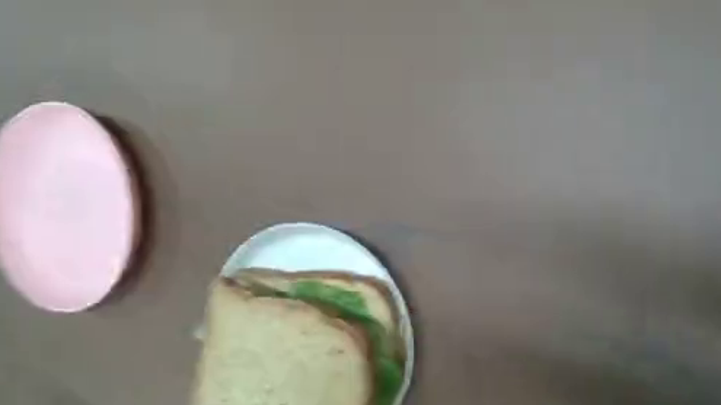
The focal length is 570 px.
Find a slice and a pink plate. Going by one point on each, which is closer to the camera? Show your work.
Slice: at (286, 367), depth ~ 40.0 cm
Pink plate: at (58, 185), depth ~ 55.5 cm
Depths: 40.0 < 55.5
Closer to the camera: slice
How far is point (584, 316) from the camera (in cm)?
38.5
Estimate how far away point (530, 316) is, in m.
0.399
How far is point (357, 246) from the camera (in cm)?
42.9
